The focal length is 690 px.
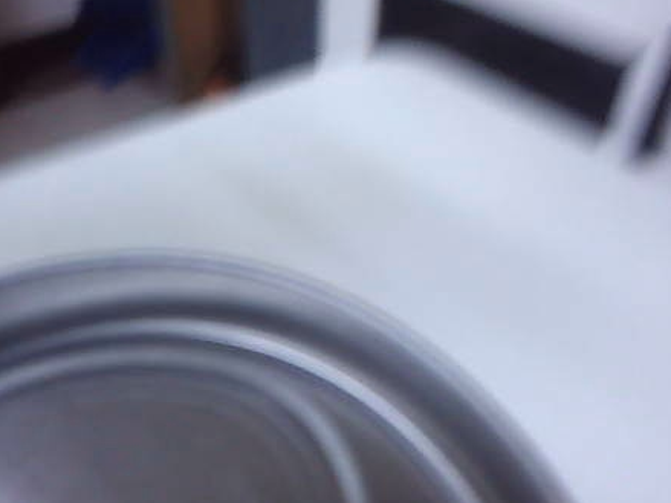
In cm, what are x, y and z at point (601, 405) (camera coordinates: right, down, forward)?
(11.8, 6.9, 31.6)

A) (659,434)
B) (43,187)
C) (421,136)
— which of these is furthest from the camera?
(421,136)

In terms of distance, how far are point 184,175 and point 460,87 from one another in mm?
225

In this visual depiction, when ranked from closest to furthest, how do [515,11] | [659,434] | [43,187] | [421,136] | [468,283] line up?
[659,434], [468,283], [43,187], [421,136], [515,11]

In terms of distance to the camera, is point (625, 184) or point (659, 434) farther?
point (625, 184)

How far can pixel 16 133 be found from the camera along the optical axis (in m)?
1.967

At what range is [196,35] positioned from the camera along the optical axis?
184.7 centimetres

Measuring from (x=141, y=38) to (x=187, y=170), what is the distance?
7.033 ft

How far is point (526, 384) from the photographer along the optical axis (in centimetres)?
32.4

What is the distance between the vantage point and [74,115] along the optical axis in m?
2.053

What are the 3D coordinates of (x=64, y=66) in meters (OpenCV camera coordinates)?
(-0.897, -0.613, 2.292)

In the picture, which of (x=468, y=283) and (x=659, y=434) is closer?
(x=659, y=434)

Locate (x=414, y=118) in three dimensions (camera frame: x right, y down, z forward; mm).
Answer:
(56, -94, 500)

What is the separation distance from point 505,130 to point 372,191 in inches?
4.69

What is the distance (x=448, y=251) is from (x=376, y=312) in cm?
6.4

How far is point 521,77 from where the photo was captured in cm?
56.7

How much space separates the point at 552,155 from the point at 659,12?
0.362 ft

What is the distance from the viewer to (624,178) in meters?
0.450

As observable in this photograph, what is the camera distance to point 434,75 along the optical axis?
549mm

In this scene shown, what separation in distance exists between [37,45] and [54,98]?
242 millimetres

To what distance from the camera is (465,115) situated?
50.5cm

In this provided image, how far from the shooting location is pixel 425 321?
1.155 feet
